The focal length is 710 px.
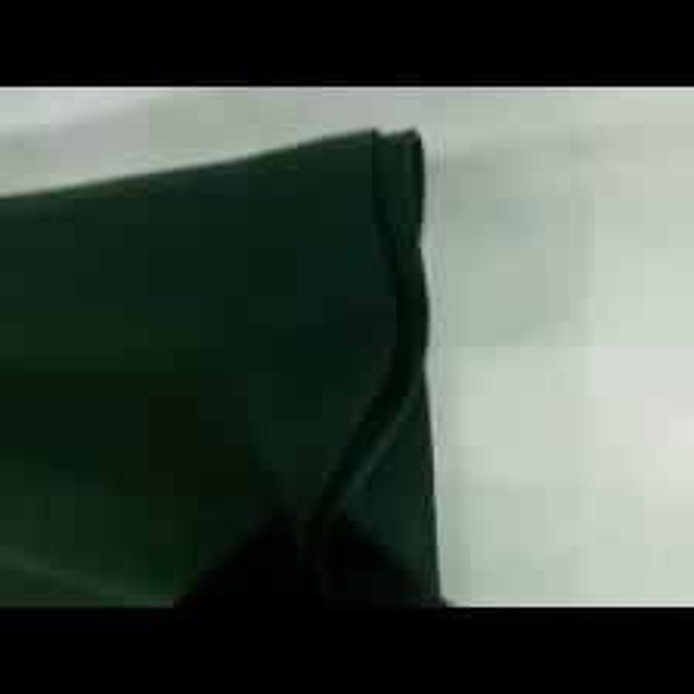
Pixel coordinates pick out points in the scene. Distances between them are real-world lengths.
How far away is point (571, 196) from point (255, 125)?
0.086m

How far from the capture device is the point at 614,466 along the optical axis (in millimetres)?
196

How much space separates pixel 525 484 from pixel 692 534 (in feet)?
0.148

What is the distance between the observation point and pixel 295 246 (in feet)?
0.674

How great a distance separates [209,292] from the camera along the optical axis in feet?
0.709

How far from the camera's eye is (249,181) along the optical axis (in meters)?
0.203

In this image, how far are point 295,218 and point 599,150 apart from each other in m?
0.080

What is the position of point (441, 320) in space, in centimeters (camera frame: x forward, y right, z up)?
(19.9, 3.9, 1.8)

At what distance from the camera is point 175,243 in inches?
8.46

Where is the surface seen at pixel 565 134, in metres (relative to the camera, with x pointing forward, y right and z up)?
(0.170, 0.063, 0.060)

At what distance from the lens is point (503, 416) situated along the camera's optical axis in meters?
0.203

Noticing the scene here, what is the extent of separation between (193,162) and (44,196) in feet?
0.182

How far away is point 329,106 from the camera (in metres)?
0.188

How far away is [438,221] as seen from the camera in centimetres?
18.9

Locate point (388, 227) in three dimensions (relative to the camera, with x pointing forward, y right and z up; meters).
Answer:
(0.195, 0.024, 0.043)

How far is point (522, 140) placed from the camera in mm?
174

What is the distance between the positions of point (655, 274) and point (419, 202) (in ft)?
0.200

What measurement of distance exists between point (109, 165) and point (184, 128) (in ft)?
0.096
